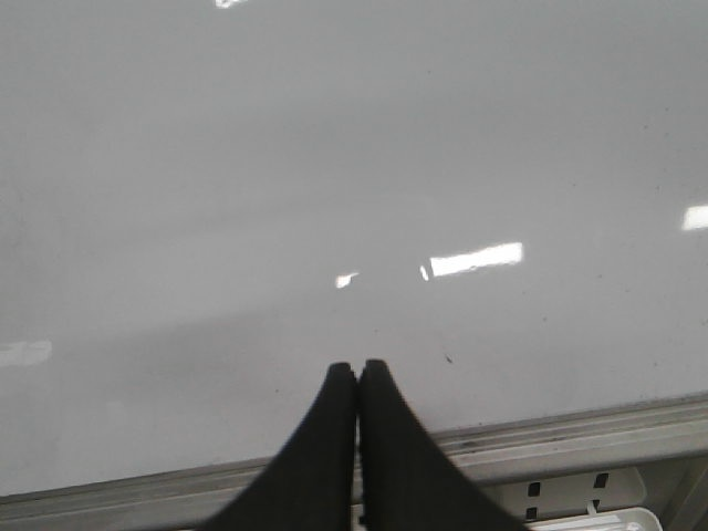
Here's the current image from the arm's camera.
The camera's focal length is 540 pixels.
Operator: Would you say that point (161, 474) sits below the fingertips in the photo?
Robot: yes
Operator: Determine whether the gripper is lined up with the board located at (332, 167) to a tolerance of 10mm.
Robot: no
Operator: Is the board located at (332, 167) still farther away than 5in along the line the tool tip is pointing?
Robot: no
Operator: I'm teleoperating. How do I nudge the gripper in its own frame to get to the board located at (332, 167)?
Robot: left: 9mm, then up: 31mm, then forward: 97mm
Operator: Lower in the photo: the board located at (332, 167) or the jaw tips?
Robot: the jaw tips
